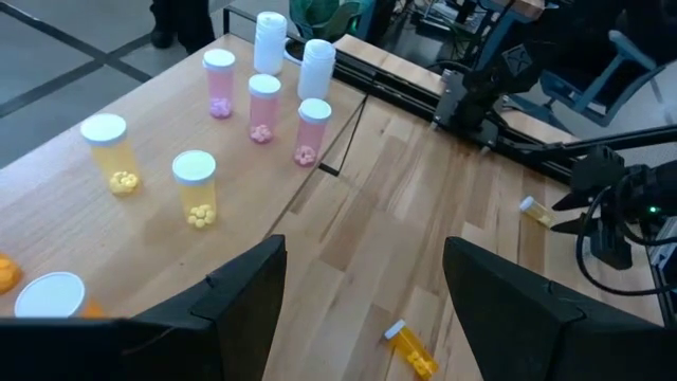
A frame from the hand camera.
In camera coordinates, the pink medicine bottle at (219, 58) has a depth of 29.7 cm.
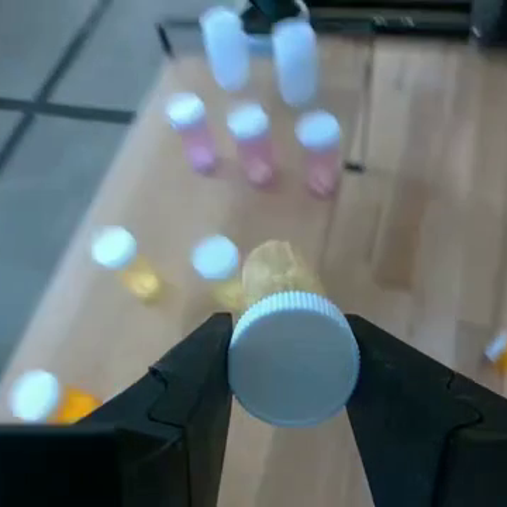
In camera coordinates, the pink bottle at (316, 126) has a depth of 29.9 cm.
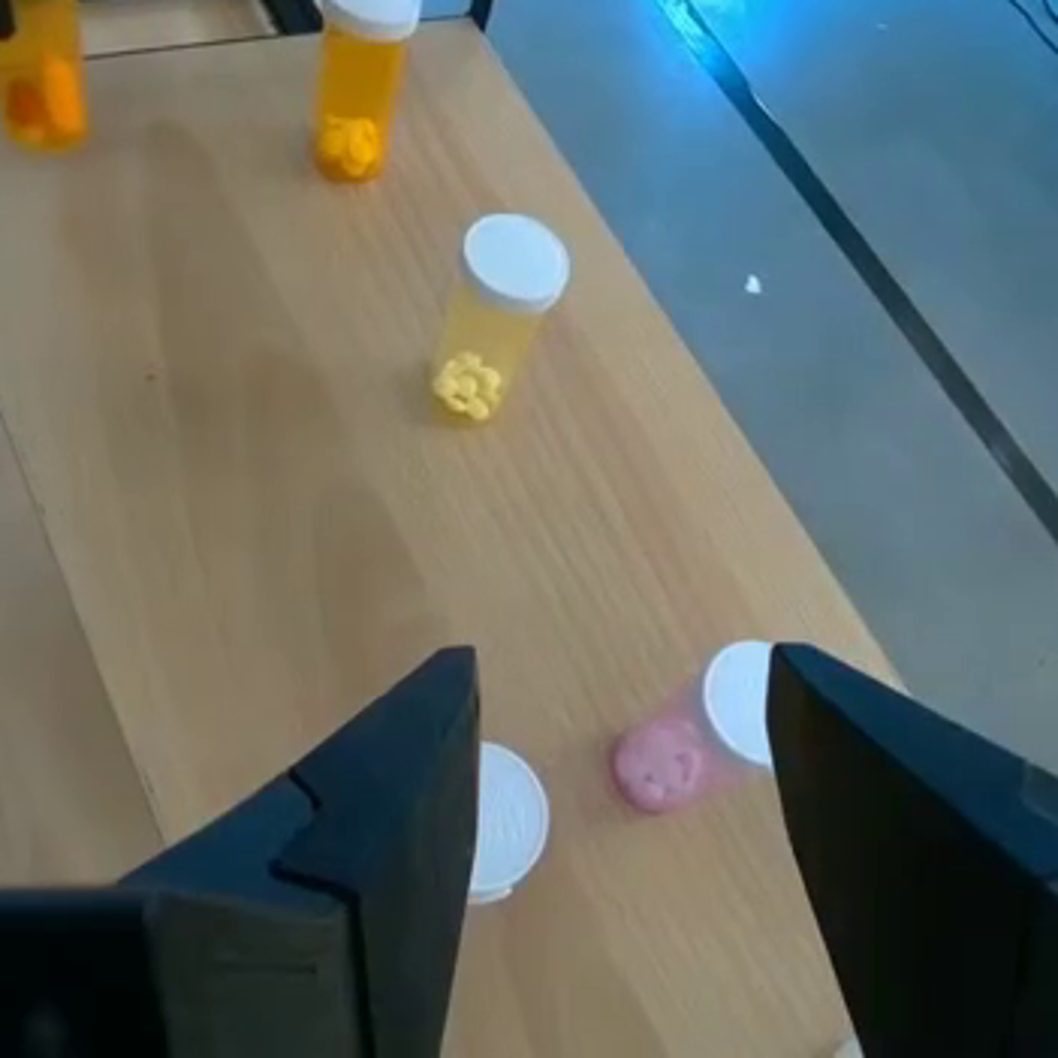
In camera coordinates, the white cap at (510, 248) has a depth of 23.4 cm.
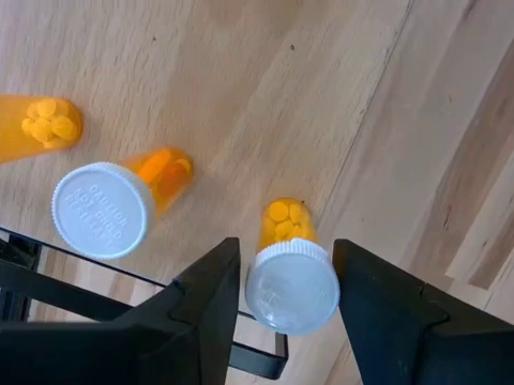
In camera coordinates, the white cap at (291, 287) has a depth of 8.9 cm.
